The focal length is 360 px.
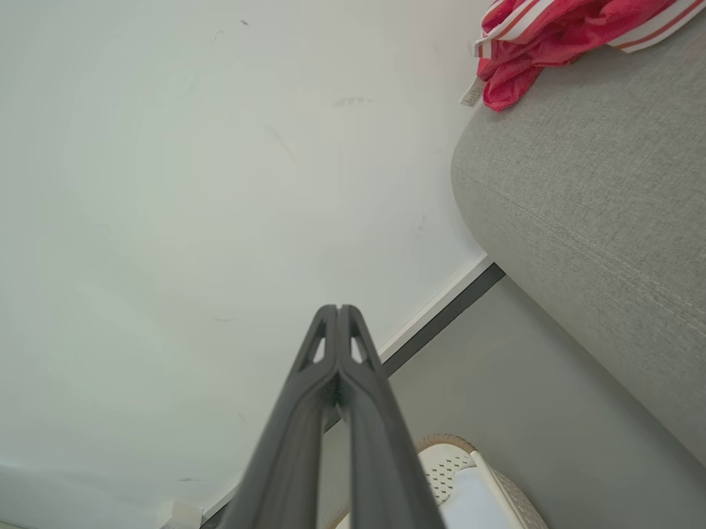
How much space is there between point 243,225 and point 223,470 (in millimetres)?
669

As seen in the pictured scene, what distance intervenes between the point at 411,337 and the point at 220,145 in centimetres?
49.9

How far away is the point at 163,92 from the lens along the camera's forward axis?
1.597 feet

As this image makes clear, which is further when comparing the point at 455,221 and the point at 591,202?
the point at 455,221

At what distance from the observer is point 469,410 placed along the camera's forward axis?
1.960ft

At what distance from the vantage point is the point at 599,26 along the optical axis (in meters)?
0.237

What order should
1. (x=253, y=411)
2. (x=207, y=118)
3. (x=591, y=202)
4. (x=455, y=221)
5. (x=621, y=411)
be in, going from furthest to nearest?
(x=253, y=411) → (x=455, y=221) → (x=207, y=118) → (x=621, y=411) → (x=591, y=202)

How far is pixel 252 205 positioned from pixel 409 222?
26.5 cm

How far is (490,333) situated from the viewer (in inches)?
25.97

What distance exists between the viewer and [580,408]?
1.550 feet

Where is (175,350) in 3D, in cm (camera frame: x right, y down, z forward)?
(-34.8, 16.7, 67.2)

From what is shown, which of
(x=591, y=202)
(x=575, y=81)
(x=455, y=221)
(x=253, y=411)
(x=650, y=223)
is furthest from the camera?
(x=253, y=411)

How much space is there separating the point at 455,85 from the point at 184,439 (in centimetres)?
89.9

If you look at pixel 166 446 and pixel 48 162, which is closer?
pixel 48 162

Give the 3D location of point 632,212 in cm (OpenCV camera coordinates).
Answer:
(16.2, -3.0, 21.1)

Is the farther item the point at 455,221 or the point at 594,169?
the point at 455,221

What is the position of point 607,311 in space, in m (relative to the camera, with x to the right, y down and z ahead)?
(0.162, 0.030, 0.228)

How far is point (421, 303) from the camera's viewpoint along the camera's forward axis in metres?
0.715

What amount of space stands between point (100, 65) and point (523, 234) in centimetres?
54.7

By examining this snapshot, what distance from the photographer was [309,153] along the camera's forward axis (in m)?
0.553

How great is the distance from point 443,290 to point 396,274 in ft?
0.349

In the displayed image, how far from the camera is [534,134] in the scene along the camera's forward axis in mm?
310

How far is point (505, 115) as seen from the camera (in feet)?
1.179
